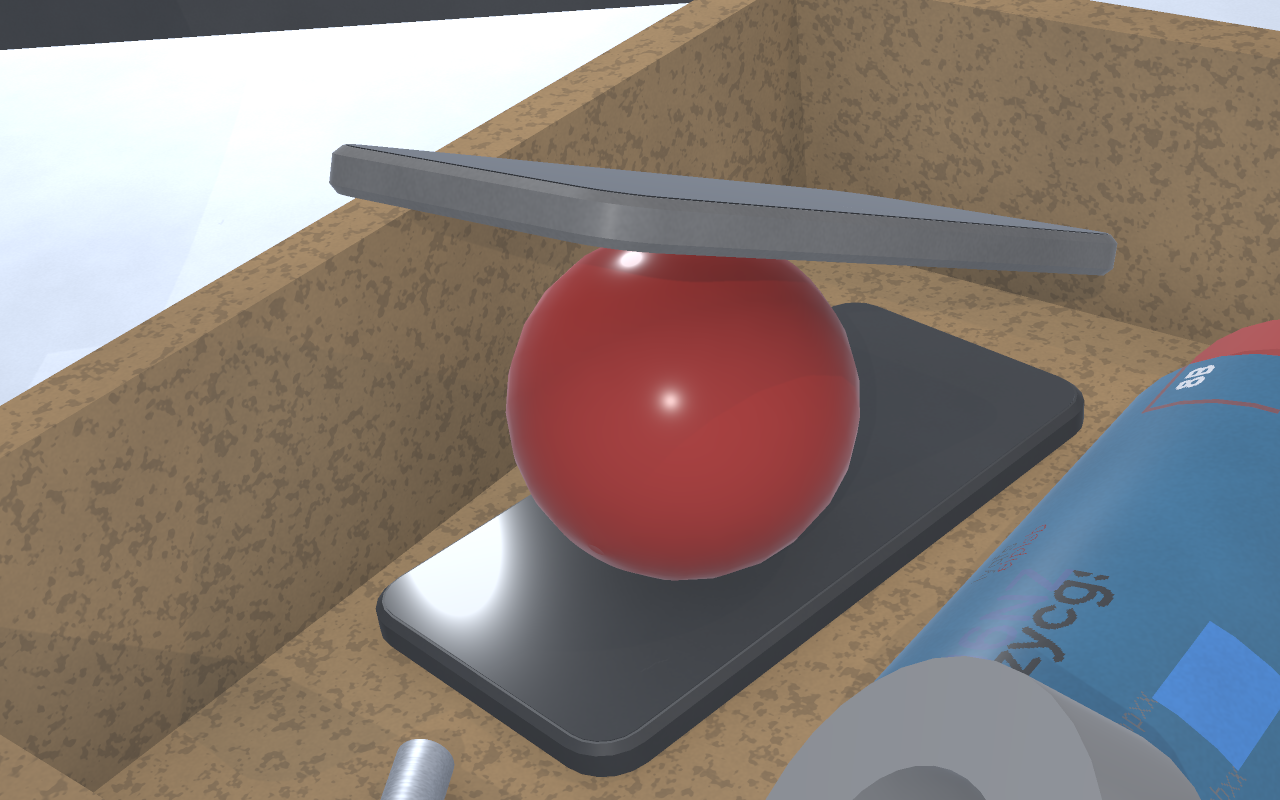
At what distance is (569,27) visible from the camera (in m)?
0.638

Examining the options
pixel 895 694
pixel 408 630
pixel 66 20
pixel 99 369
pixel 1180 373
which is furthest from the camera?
pixel 66 20

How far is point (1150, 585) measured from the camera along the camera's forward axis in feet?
0.814

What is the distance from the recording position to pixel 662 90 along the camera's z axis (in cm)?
42.0

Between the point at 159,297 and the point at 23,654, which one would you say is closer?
the point at 23,654

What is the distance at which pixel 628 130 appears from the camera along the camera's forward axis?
1.357 ft

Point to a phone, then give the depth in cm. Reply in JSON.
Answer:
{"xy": [704, 641], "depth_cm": 34.6}

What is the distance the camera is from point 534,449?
0.336m

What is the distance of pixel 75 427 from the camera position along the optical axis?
314 mm

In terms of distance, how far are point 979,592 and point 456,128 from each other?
0.351 metres

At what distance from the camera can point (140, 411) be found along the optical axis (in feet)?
1.065

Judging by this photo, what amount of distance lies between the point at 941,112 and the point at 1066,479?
174mm

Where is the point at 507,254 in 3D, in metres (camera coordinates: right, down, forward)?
(-0.028, -0.031, 0.392)

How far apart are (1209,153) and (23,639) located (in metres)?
0.261

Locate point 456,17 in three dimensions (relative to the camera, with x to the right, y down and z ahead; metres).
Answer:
(-0.069, -0.144, 0.703)

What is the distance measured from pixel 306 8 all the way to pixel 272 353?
0.390 meters

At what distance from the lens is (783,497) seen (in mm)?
330

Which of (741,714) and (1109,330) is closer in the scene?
(741,714)
